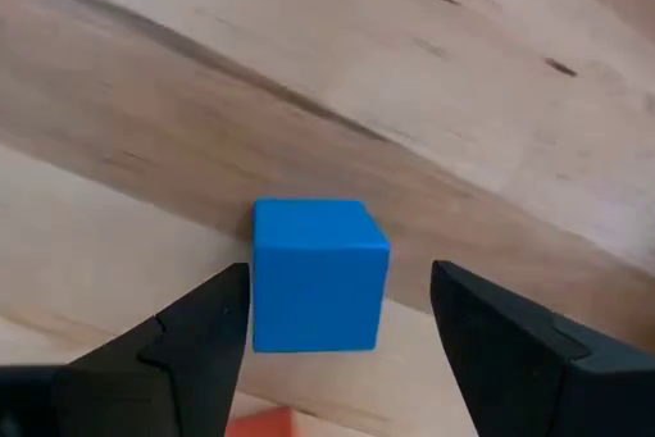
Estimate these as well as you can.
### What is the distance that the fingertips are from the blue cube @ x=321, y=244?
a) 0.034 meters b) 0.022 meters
b

